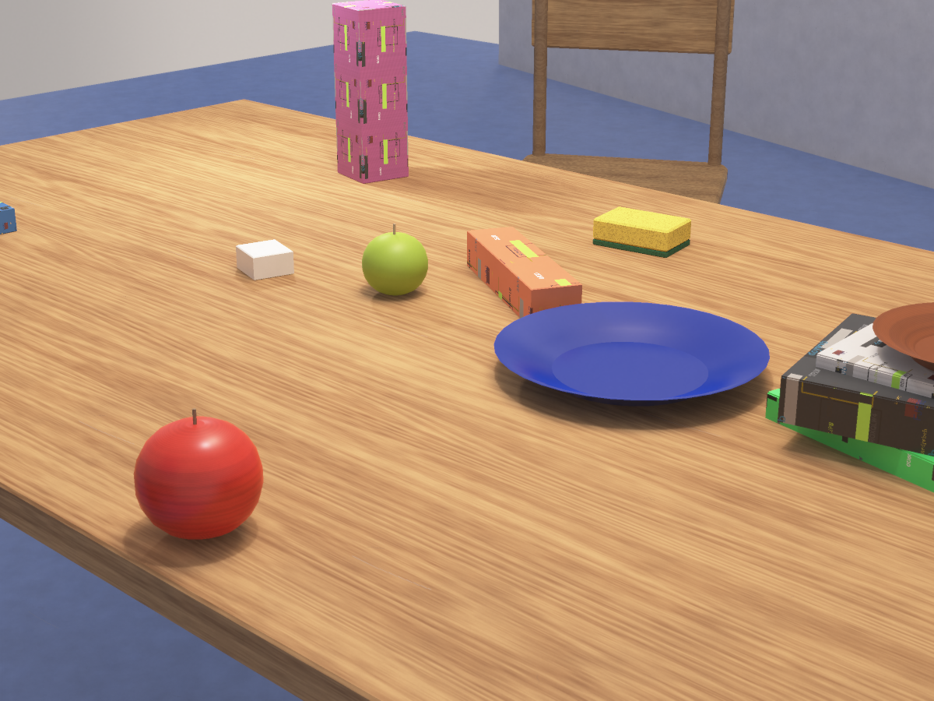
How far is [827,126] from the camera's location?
5.114 metres

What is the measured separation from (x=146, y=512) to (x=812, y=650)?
16.18 inches

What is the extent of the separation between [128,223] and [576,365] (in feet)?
2.046

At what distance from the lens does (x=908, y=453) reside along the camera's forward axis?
1.029 m

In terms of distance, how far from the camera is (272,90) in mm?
6238

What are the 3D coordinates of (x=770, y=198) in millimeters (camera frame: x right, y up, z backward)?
(943, 473, -4667)

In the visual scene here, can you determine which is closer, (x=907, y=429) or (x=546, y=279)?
(x=907, y=429)

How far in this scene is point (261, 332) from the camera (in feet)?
4.293

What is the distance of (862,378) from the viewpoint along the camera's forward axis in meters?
1.058

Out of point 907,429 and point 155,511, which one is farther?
point 907,429

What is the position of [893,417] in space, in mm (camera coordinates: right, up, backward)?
(292, -46, -1029)

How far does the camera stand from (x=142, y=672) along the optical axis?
221.8 centimetres

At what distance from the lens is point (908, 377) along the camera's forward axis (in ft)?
3.400

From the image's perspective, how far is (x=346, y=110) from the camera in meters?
1.776

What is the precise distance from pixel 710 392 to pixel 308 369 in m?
0.330

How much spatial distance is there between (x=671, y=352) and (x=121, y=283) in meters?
0.537

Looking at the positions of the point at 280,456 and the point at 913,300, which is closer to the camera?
the point at 280,456
